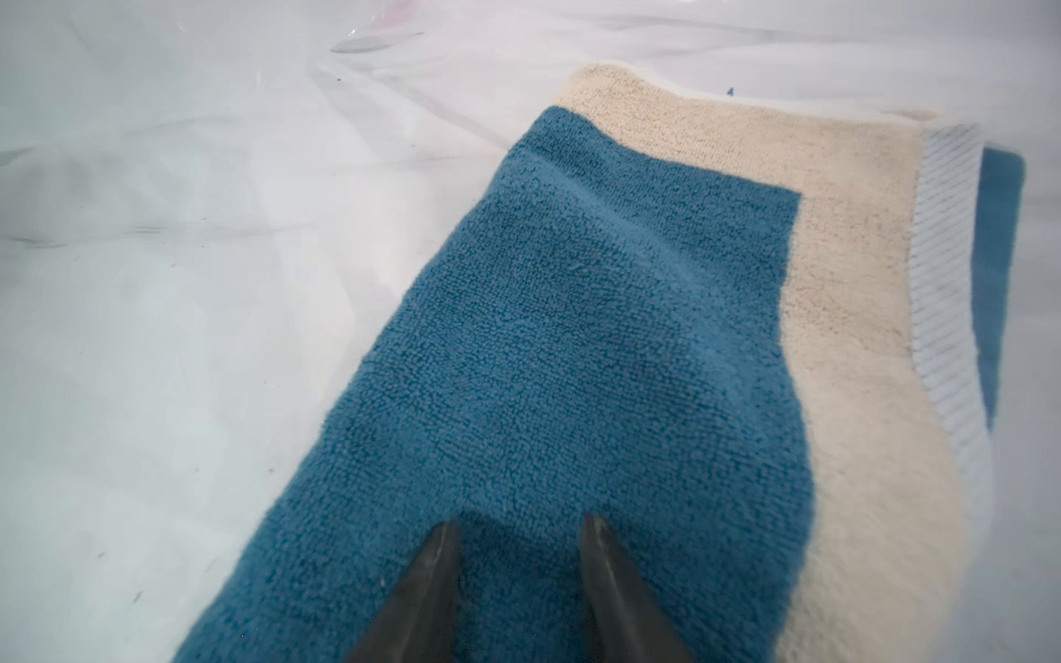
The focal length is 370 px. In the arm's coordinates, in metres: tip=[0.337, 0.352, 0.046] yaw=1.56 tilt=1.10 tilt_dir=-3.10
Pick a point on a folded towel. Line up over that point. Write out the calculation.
Folded towel: pixel (574, 343)
Spot straight below the gripper: (522, 544)
Gap right in the image ~ 0.016 m
Gap up in the image ~ 0.052 m
Image right, in the arm's axes = (cos(yaw), sin(yaw)) = (cos(1.56), sin(1.56)) = (0.011, 1.000)
Image up, in the arm's axes = (-sin(yaw), cos(yaw)) = (-1.000, 0.011)
Move = gap right * image right + gap up * image up = 0.016 * (0.011, 1.000) + 0.052 * (-1.000, 0.011) = (-0.052, 0.017) m
Target = tip + move = (0.337, 0.352) + (-0.052, 0.017) = (0.285, 0.369) m
Distance to move = sqrt((-0.052)**2 + 0.017**2) = 0.055 m
Lined up to begin with (within 0.02 m)? 0.055 >= 0.02, so no
